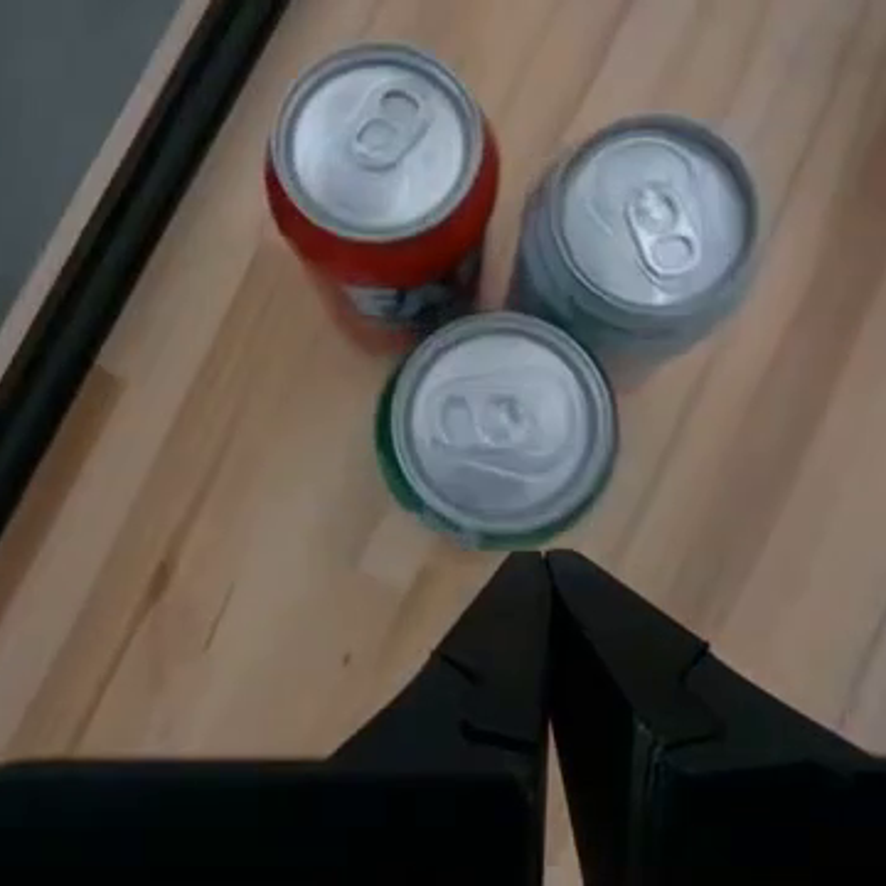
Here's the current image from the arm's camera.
If a robot asked for the item further left, in the camera's view, chose wrongly, which did it take, the silver-white can at <638, 225> or the green can at <495, 427>?
(A) the green can
(B) the silver-white can
Answer:
B
Suppose the picture is shown in a mirror. Does the silver-white can at <638, 225> then appear on the left?
(A) no
(B) yes
Answer:
B
